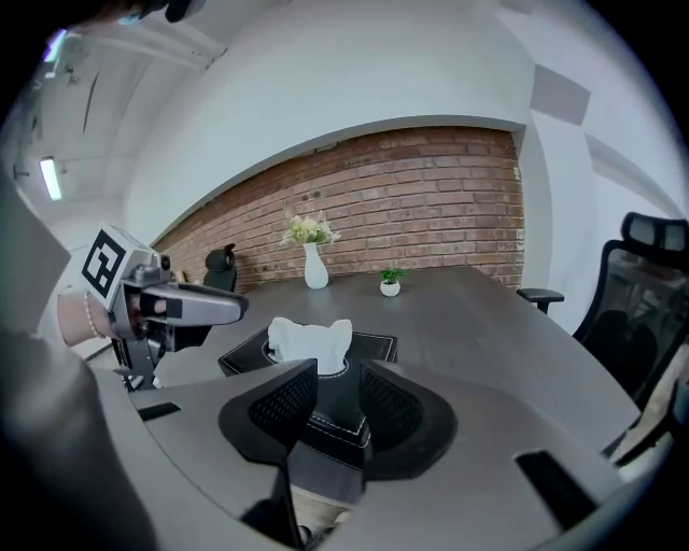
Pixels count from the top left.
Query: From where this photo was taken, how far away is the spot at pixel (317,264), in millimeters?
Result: approximately 694 mm
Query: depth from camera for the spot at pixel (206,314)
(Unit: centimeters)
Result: approximately 14 cm
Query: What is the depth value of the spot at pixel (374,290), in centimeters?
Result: approximately 60 cm
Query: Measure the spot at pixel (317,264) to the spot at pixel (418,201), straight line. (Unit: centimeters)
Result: approximately 55 cm
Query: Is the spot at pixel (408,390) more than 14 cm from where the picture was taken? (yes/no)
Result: no
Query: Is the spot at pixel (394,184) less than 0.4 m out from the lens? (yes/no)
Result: no
